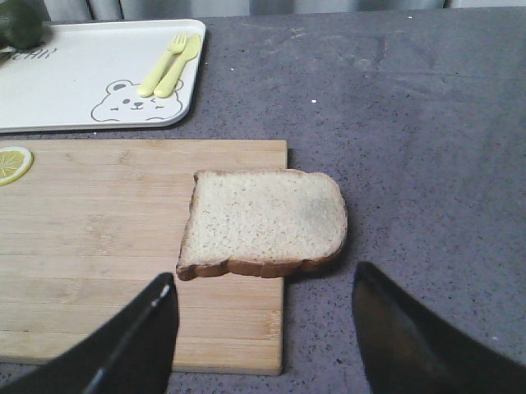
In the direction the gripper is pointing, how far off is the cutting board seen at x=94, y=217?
Approximately 9.5 inches
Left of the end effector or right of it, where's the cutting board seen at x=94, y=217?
Left
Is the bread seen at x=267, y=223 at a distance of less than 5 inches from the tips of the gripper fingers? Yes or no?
No
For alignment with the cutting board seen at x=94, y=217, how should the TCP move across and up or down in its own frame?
Left by 6.2 inches, then down by 3.4 inches
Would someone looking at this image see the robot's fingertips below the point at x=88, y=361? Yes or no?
No
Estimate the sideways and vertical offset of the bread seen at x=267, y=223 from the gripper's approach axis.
Right by 0.1 inches, then down by 3.0 inches
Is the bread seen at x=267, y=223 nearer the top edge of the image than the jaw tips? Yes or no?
Yes
